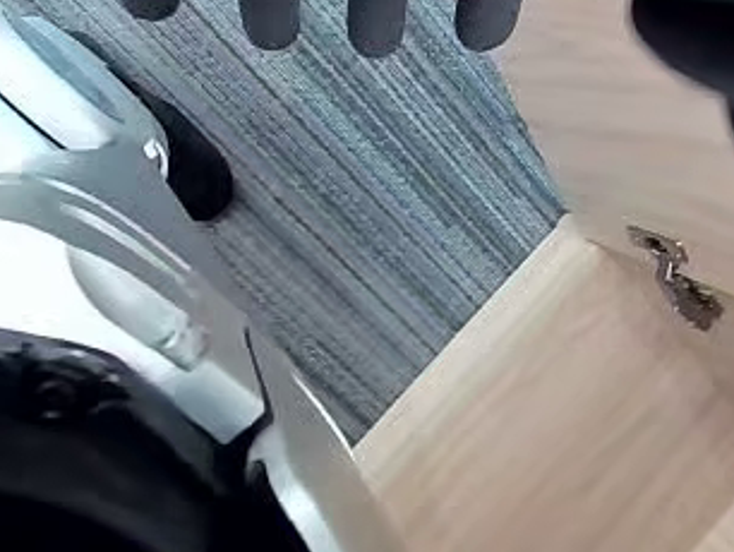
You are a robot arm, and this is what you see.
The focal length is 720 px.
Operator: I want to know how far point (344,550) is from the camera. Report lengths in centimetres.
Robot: Maybe 12.9 cm.
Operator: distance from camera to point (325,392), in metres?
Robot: Estimated at 0.706 m.
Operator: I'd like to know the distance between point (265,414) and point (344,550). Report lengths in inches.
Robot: Around 1.2 in, point to point.
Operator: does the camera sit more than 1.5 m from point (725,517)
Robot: no
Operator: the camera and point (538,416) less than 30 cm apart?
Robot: no
